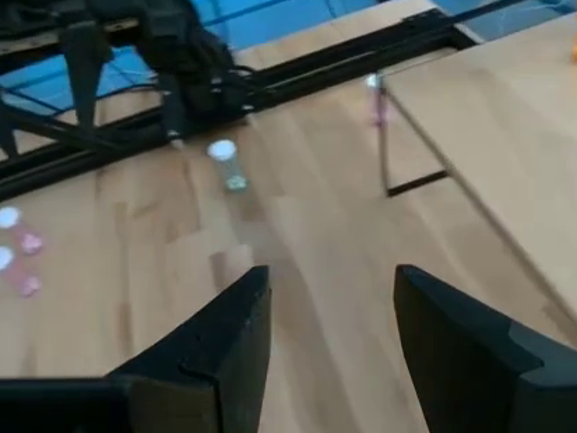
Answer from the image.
greater camera distance (the surface at column 562, row 340, the surface at column 52, row 354)	The surface at column 52, row 354.
the surface at column 273, row 196 depth value	52.2 cm.
the surface at column 499, row 171 to the surface at column 52, row 354 dist	43.2 cm.
proximity winner the surface at column 499, row 171 vs the surface at column 365, row 196	The surface at column 499, row 171.
the surface at column 50, row 199 z-depth	60.1 cm.
lens-to-surface at column 236, row 70 distance	64.5 cm.
